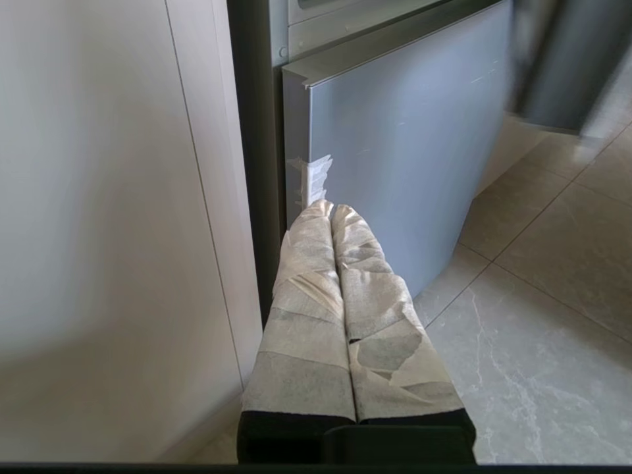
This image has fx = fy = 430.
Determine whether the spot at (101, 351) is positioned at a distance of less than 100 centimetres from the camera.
yes
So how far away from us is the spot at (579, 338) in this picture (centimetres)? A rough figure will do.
approximately 120 centimetres
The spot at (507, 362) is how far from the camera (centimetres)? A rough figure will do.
approximately 114 centimetres
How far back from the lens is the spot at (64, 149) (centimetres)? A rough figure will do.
approximately 38 centimetres
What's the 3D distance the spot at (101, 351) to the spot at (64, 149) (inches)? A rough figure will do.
approximately 11 inches
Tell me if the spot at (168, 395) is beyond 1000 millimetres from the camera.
no
